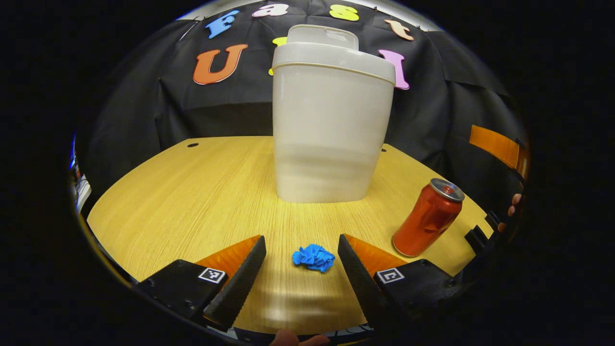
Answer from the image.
Q: Need the closer of the wooden table at column 192, row 192 and the white bin at column 329, row 125 to the camera.
(a) the wooden table
(b) the white bin
A: (b)
Q: Need depth of the small blue crumpled paper at column 313, row 257 from the camera.
(a) 2.1 inches
(b) 3.4 inches
(c) 5.7 inches
(d) 1.2 inches
A: (c)
Q: Say the depth of the red pop can at column 427, row 217.
(a) 2.1 inches
(b) 4.9 inches
(c) 1.3 inches
(d) 3.2 inches
A: (b)
Q: i need the depth for pixel column 392, row 267
(a) 2.0 inches
(b) 3.1 inches
(c) 7.5 inches
(d) 4.8 inches
A: (b)
Q: Depth comparison between pixel column 350, row 127 and pixel column 298, row 61: which is farther?
(a) pixel column 350, row 127
(b) pixel column 298, row 61
A: (a)
Q: I need the actual distance from the wooden table at column 192, row 192 to the small blue crumpled paper at column 313, row 257, not the on-screen one.
(a) 10.6 inches
(b) 2.3 inches
(c) 5.0 inches
A: (a)
Q: Estimate the camera's range to pixel column 251, row 96.
(a) 11.2 inches
(b) 22.8 inches
(c) 32.4 inches
(d) 16.0 inches
A: (b)
Q: For this photo, is pixel column 202, row 204 or pixel column 292, row 77 closer to the camera?
(a) pixel column 202, row 204
(b) pixel column 292, row 77
A: (b)
